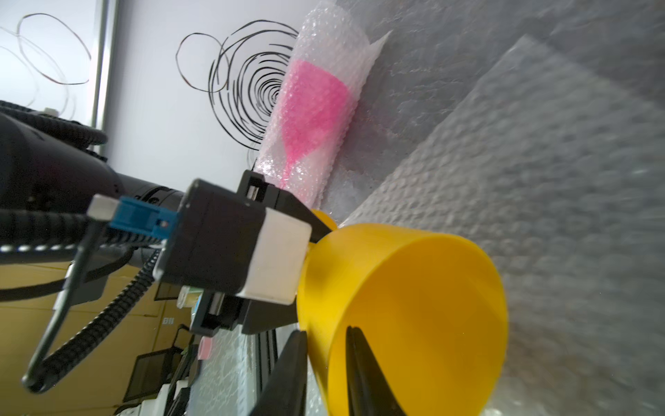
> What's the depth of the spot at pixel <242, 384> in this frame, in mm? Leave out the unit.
376
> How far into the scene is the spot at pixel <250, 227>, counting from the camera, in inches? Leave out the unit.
3.3
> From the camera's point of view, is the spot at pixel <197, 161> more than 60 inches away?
No.
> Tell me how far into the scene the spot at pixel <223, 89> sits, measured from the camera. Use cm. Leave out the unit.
61.3
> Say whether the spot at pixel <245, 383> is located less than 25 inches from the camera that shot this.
Yes.
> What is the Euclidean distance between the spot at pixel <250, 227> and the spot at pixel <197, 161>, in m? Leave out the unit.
0.722
